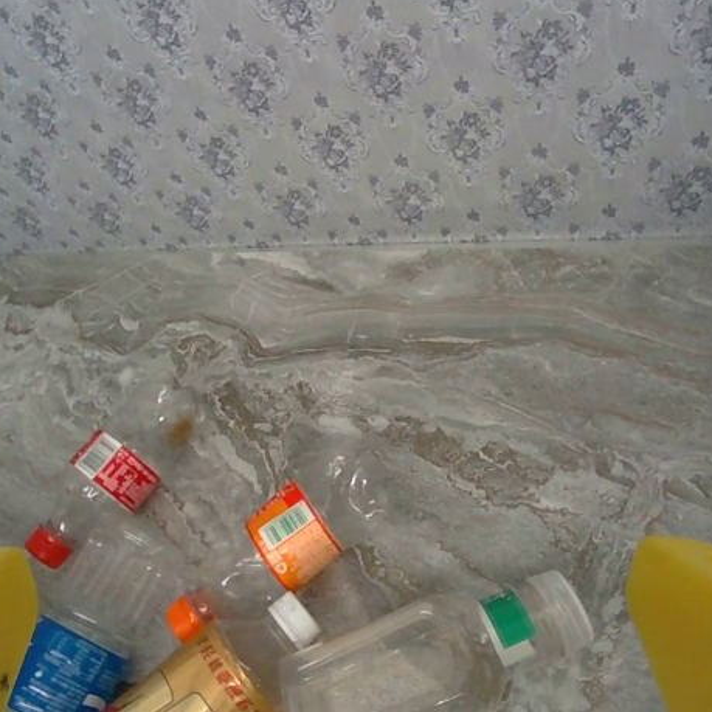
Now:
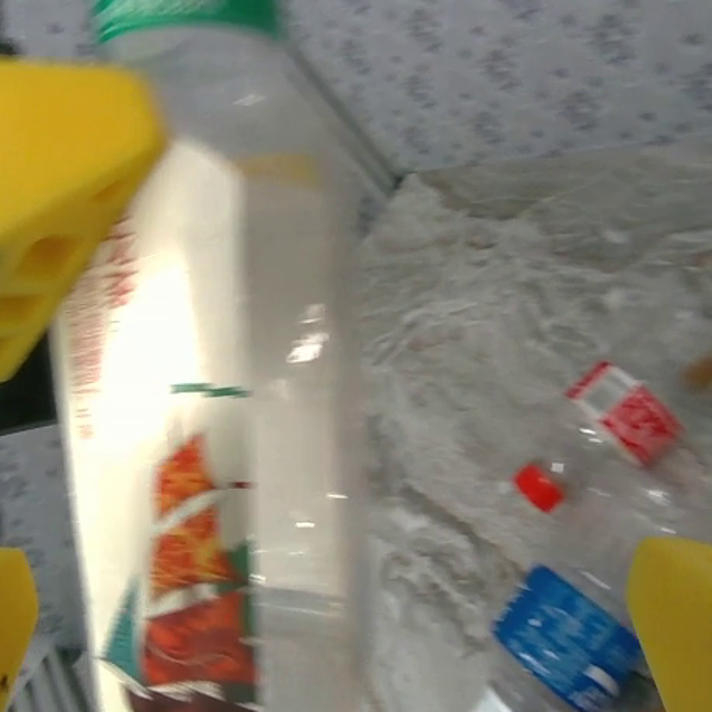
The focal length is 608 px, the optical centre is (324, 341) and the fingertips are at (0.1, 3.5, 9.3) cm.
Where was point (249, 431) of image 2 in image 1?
out of view
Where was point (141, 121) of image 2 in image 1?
out of view
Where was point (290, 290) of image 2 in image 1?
out of view
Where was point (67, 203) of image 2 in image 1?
out of view
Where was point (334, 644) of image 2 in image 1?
out of view
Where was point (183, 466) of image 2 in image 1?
out of view
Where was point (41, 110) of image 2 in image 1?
out of view
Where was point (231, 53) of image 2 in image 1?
out of view
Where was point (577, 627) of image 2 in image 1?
[77, 666]
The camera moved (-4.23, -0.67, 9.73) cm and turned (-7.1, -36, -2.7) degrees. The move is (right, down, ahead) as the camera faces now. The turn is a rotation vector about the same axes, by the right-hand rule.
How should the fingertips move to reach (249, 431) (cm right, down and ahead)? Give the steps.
Match in image 1: out of view, so can't triangulate
Depth: about 10.6 cm
Right of the camera = (x - centre x) * depth / focal length = (249 - 324) * 10.6 / 608 = -1.3 cm
Down from the camera = (y - centre y) * depth / focal length = (431 - 341) * 10.6 / 608 = 1.6 cm
From the fingertips = (right, down, depth) - fingertips = (-1.3, 1.6, 10.6) - (0.1, 3.5, 9.3) = (-1.4, -1.9, 1.3) cm
Would closing now pinch that exact spot? no
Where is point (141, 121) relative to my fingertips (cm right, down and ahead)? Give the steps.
Match in image 1: out of view, so can't triangulate
Depth: about 10.0 cm
Right of the camera = (x - centre x) * depth / focal length = (141 - 324) * 10.0 / 608 = -3.0 cm
Down from the camera = (y - centre y) * depth / focal length = (121 - 341) * 10.0 / 608 = -3.6 cm
From the fingertips = (right, down, depth) - fingertips = (-3.0, -3.6, 10.0) - (0.1, 3.5, 9.3) = (-3.1, -7.1, 0.7) cm
Would closing now pinch that exact spot? no
